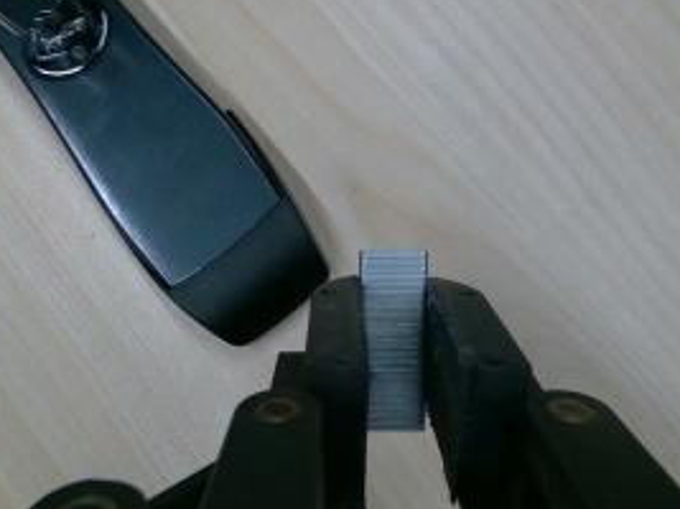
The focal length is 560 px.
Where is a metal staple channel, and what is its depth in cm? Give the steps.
Pixel: (393, 268)
Edges: (393, 253), (393, 428)
Apparent span = 428 − 253 = 175 px
True span ≈ 3.4 cm
Distance = focal length × true span / apparent span = 560 × 3.4 / 175 = 10.9 cm
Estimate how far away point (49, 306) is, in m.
0.186
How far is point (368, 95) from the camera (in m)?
0.181
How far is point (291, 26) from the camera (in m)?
0.184
